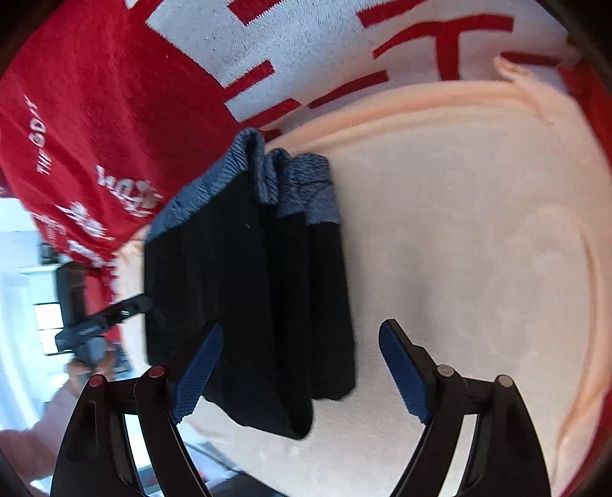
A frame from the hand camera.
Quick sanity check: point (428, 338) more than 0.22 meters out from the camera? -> no
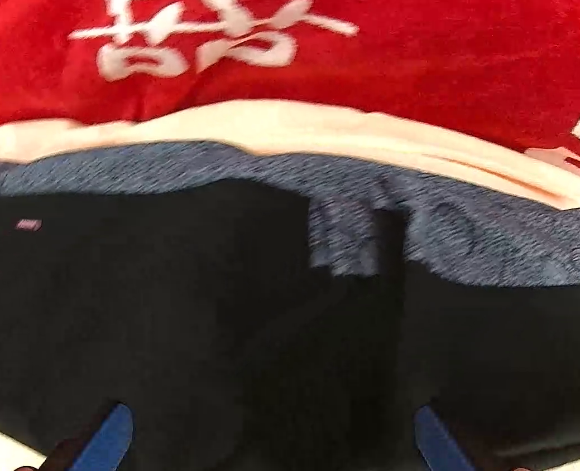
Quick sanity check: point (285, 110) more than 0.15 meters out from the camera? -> yes
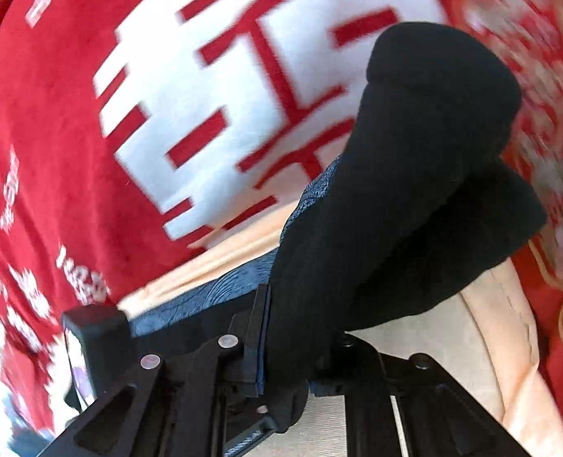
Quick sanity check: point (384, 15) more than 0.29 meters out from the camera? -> no
